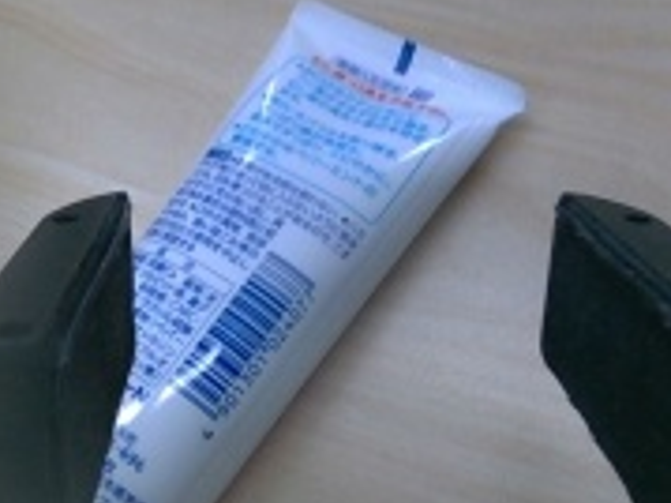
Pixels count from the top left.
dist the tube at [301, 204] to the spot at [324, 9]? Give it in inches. approx 2.4 in
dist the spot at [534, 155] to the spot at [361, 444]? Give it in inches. approx 2.9 in
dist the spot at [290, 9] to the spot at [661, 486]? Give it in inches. approx 6.2 in
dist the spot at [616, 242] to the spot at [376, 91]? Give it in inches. approx 4.1 in
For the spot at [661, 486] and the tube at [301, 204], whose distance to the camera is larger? The tube at [301, 204].
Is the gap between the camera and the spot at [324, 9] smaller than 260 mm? yes
